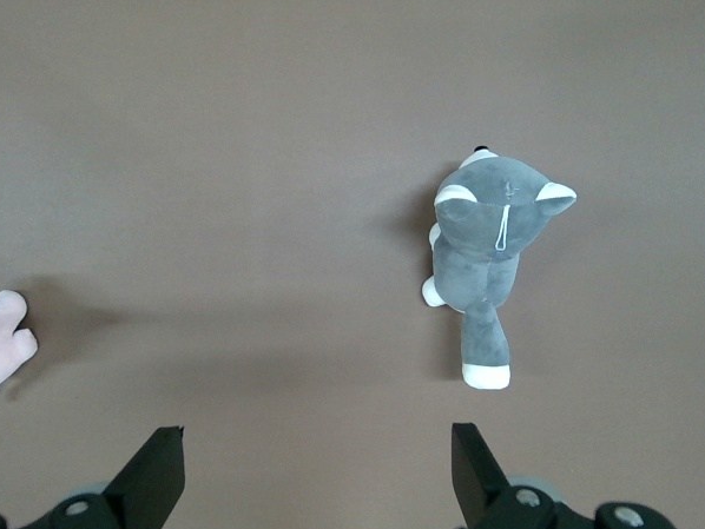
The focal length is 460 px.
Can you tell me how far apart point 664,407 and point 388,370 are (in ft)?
1.272

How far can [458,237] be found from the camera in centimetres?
48.5

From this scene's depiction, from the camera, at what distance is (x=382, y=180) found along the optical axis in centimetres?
60.1

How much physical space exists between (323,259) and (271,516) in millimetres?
364

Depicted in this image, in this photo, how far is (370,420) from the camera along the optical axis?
62.1 centimetres

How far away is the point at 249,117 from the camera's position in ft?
1.939

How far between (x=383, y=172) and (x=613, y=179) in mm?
308

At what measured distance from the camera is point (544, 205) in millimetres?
451

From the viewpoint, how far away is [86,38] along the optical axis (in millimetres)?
579

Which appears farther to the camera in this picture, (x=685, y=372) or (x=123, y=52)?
(x=685, y=372)

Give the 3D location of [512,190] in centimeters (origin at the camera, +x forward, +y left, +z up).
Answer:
(44.8, -15.6, 7.3)

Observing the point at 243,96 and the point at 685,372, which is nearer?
the point at 243,96

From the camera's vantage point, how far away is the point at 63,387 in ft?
1.988

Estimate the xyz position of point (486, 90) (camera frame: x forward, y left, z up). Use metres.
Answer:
(0.597, -0.175, 0.229)

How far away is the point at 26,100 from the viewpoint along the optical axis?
58.2cm

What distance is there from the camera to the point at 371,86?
1.946 feet

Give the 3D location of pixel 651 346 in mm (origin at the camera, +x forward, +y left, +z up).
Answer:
(624, -410, -113)

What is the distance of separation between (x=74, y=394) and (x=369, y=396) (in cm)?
39.8

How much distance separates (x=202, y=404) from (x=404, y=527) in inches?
12.96

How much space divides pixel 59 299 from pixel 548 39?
732 mm
